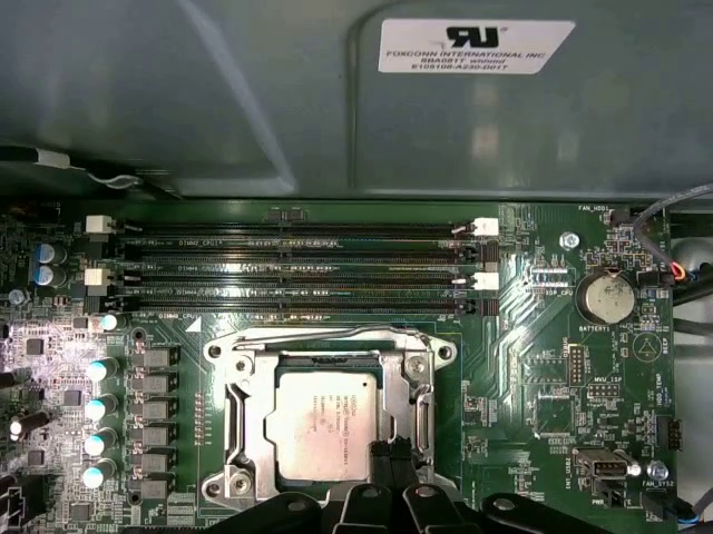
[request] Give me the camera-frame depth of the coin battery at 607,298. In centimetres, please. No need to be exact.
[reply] 18 centimeters
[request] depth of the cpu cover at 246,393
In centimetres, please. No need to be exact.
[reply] 18 centimeters
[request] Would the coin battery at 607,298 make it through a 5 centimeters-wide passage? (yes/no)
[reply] yes
